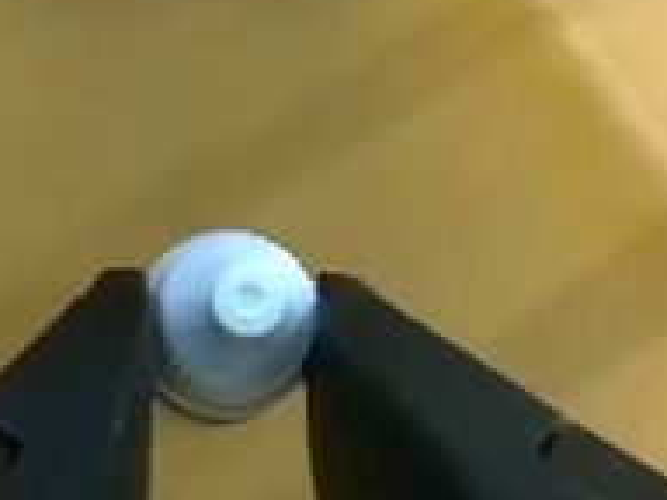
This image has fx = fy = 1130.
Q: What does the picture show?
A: Two black gripper fingers are on either side of a round white cap with a raised nozzle, over a yellowish-brown surface.
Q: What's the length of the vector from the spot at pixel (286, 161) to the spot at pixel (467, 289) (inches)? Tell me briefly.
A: Just about 1.2 inches.
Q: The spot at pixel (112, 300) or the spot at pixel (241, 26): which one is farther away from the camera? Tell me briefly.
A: The spot at pixel (241, 26) lies farther out.
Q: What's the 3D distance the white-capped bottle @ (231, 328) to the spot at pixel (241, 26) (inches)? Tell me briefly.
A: Close to 2.7 inches.
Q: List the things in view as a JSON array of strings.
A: ["white round cap with a raised nozzle", "black gripper fingers", "yellowish-brown surface"]
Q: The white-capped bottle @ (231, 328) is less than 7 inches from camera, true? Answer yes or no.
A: Yes
